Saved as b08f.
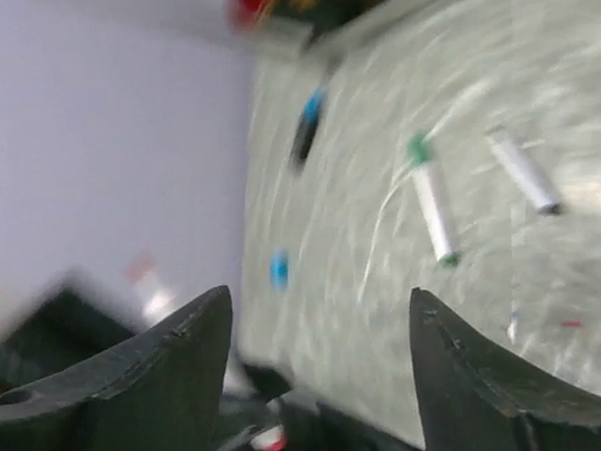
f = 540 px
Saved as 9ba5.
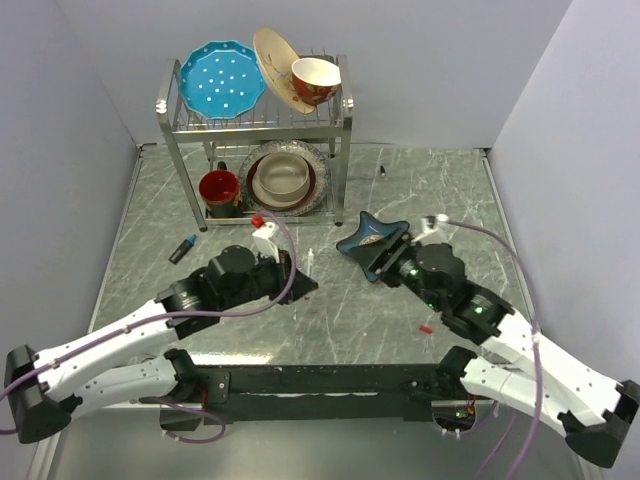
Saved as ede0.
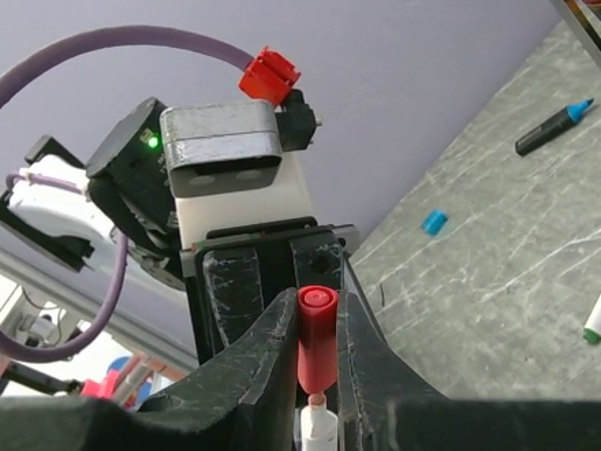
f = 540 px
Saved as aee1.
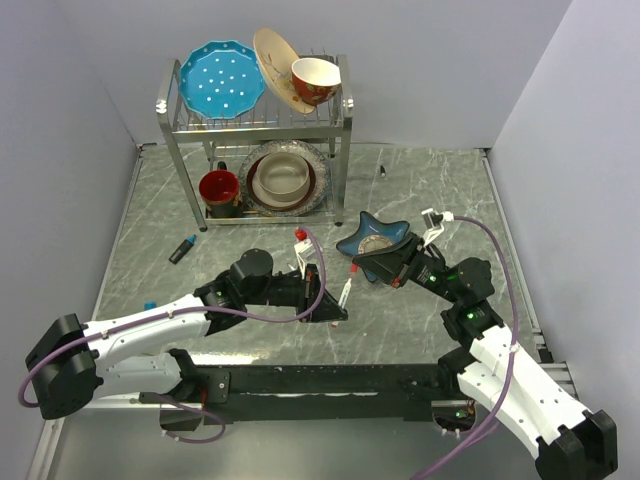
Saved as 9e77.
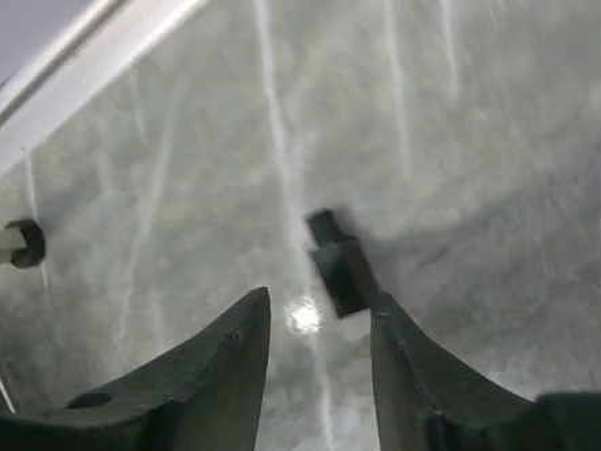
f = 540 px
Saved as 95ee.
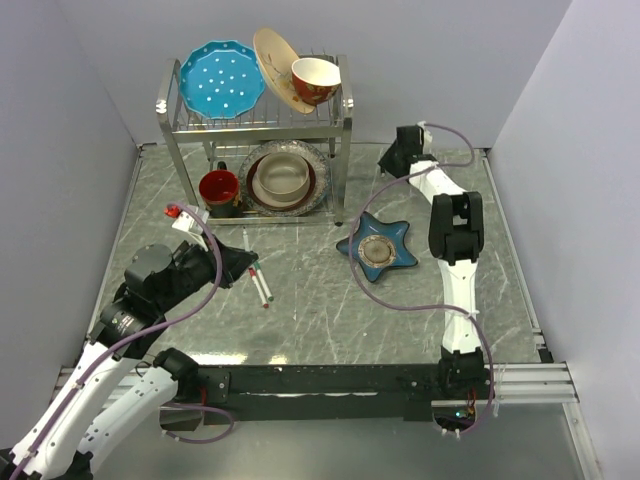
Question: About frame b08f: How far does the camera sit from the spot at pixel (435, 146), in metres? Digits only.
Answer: 0.47

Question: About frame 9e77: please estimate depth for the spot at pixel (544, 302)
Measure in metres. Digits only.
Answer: 0.14

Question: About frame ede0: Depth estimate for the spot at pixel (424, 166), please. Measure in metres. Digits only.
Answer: 0.84

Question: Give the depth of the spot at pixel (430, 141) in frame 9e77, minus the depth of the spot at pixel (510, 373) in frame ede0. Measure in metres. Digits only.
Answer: -0.30

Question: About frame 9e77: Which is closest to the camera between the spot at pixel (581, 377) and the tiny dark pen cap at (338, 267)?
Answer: spot at pixel (581, 377)

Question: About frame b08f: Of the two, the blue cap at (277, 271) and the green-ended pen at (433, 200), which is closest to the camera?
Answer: green-ended pen

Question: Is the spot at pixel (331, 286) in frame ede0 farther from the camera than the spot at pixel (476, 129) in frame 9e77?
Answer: Yes.

